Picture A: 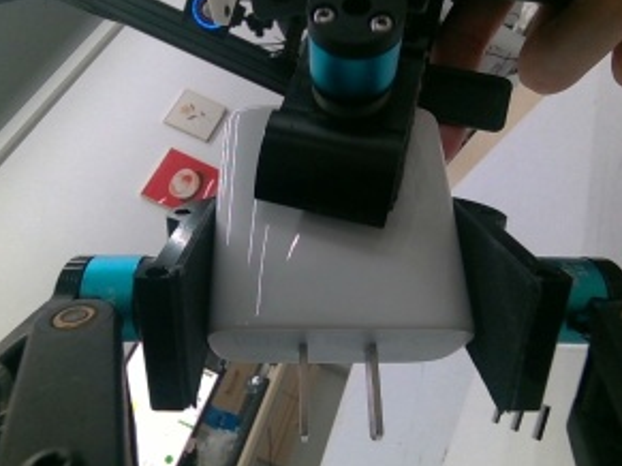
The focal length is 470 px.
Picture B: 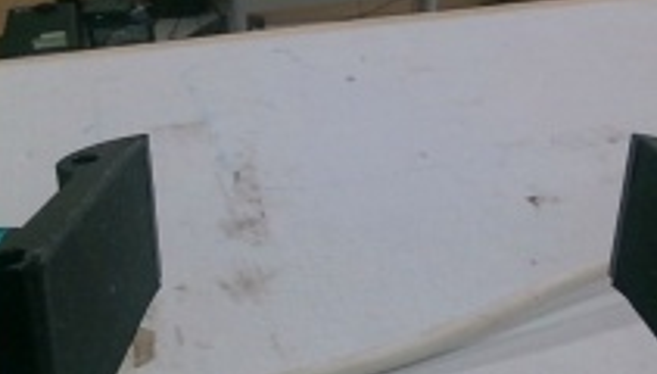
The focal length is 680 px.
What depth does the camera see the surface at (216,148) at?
Around 327 millimetres.
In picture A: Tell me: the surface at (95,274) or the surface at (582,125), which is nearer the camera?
The surface at (95,274) is nearer.
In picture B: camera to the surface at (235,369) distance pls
Depth: 203 millimetres.
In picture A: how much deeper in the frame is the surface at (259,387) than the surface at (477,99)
I'd say 1524 millimetres.
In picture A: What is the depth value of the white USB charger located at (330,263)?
About 81 millimetres.
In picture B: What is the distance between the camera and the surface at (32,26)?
Somewhere near 1595 millimetres.
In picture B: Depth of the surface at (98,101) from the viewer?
I'd estimate 379 millimetres.
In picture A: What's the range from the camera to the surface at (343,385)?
The camera is 2041 millimetres from the surface at (343,385).
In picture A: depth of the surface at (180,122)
I'd estimate 3574 millimetres.
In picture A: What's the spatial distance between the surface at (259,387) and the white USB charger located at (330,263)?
1693 millimetres
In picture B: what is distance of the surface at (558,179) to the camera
That's 297 millimetres.
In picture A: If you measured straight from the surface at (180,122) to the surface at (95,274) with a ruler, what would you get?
approx 3734 millimetres
